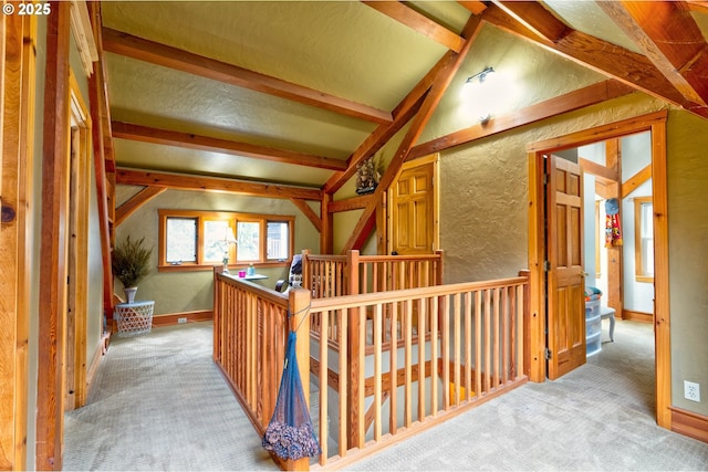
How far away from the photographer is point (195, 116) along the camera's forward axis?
4.11 m

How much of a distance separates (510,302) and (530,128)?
1.61 metres

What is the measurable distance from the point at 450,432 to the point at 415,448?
303mm

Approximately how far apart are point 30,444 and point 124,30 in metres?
3.21

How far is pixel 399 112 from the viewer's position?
443cm

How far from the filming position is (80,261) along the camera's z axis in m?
2.52

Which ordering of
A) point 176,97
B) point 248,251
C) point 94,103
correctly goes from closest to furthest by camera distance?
point 94,103
point 176,97
point 248,251

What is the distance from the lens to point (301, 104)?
4.30 m

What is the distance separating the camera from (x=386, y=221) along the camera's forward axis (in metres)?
4.66

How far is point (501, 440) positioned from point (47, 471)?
227cm

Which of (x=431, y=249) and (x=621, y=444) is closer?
(x=621, y=444)

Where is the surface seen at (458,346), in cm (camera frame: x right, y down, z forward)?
(75, 79, 230)

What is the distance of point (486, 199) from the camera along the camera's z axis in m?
3.31

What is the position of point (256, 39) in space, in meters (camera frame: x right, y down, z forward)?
(-0.97, -1.95, 3.17)

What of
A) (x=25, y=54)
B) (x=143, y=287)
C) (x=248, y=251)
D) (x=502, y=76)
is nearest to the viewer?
(x=25, y=54)

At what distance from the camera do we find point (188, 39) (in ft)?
10.0

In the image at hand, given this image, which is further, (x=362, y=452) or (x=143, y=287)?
(x=143, y=287)

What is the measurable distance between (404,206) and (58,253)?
3.62 meters

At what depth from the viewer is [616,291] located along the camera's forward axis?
5.42m

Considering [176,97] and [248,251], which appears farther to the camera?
[248,251]

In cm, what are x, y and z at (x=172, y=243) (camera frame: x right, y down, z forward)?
(-301, 13, 529)

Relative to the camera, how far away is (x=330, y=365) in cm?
327

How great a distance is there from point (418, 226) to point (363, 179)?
4.90ft
